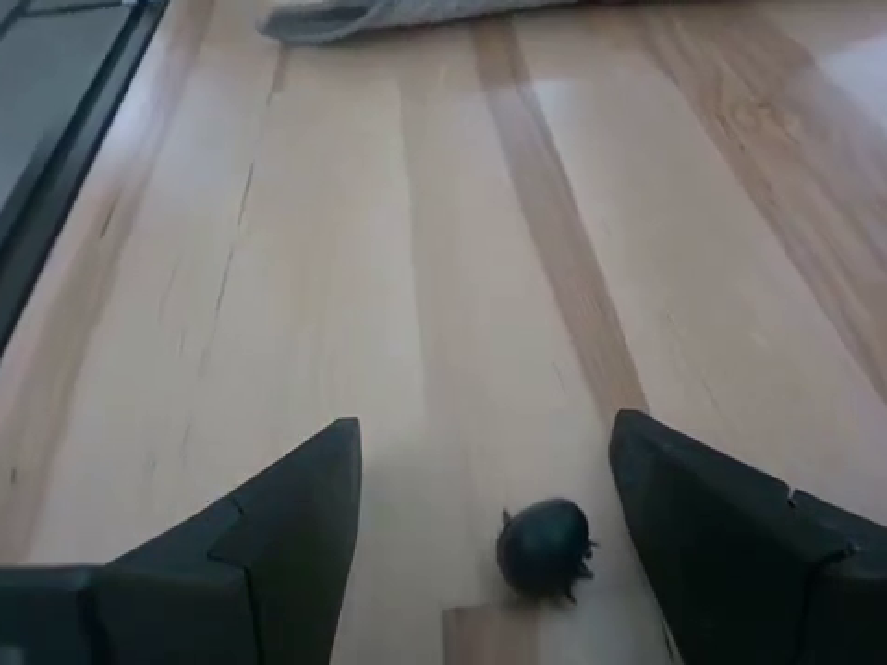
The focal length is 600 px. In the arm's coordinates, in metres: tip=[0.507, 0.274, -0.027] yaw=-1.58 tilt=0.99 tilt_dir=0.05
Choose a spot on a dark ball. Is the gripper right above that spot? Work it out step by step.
Dark ball: at (544, 544)
Where the gripper would land: (490, 456)
Error right in the picture ≈ 0.007 m
Error up in the picture ≈ -0.020 m
Picture right, in the arm's axes = (cos(yaw), sin(yaw)) = (cos(-1.58), sin(-1.58)) = (-0.009, -1.000)
Picture up, in the arm's axes = (-sin(yaw), cos(yaw)) = (1.000, -0.009)
Move = error right × picture right + error up × picture up = 0.007 × (-0.009, -1.000) + (-0.020) × (1.000, -0.009) = (-0.020, -0.007) m
Goal = tip + move = (0.507, 0.274) + (-0.020, -0.007) = (0.487, 0.267) m
Distance to move = √((-0.020)² + (-0.007)²) = 0.021 m
Lined up (within 0.02 m)? 0.021 ≥ 0.02, so no
